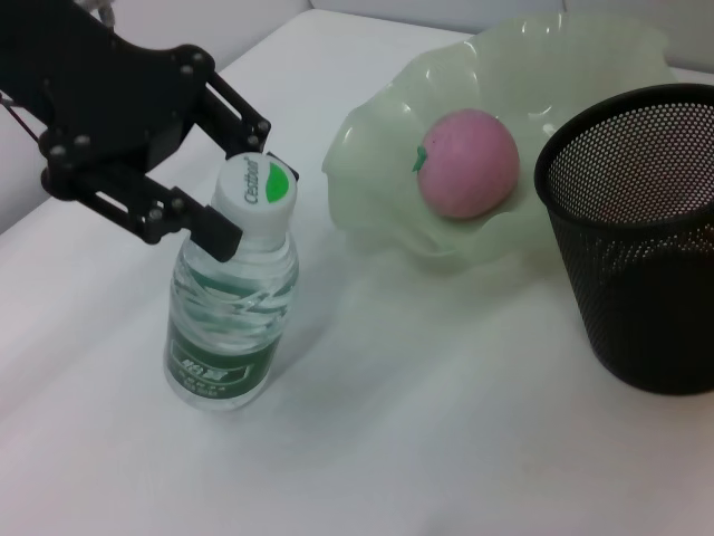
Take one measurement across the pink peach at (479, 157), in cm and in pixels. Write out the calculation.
Actual size ≈ 6.3 cm
Edges: (419, 188), (514, 140)
Size in pixels = √((514 - 419)² + (188 - 140)²) = 106 px
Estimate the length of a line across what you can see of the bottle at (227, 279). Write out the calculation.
Actual size ≈ 5.7 cm
Edges: (174, 267), (293, 294)
Size in pixels = √((293 - 174)² + (294 - 267)²) = 122 px
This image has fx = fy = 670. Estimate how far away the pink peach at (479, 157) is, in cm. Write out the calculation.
Distance = focal length × actual size / size in pixels = 670 × 6.3 / 106 = 39.8 cm
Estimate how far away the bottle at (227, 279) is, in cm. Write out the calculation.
Distance = focal length × actual size / size in pixels = 670 × 5.7 / 122 = 31.3 cm
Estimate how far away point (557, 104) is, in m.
0.455
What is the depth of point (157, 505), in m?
0.373
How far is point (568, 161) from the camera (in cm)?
28.8
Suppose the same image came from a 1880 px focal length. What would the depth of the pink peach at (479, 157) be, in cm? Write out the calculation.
Distance = focal length × actual size / size in pixels = 1880 × 6.3 / 106 = 111.7 cm
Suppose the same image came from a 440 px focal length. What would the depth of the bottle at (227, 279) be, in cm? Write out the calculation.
Distance = focal length × actual size / size in pixels = 440 × 5.7 / 122 = 20.6 cm
